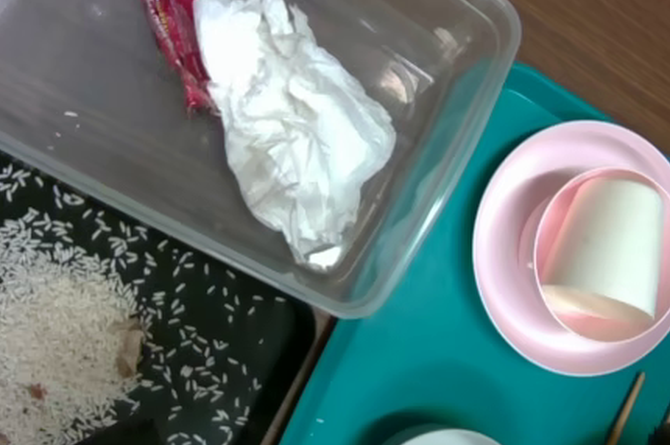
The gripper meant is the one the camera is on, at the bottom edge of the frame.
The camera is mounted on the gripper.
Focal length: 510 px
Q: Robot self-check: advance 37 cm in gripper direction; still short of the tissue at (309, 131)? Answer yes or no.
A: no
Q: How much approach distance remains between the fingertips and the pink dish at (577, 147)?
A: 0.307 m.
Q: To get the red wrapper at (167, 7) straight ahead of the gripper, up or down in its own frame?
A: Move up.
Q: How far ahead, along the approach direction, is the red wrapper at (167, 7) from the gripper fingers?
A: Roughly 0.237 m ahead of the tips.
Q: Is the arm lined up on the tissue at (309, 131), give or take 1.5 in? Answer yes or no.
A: no
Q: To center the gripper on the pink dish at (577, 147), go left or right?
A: Right.
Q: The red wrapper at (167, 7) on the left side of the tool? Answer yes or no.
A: yes
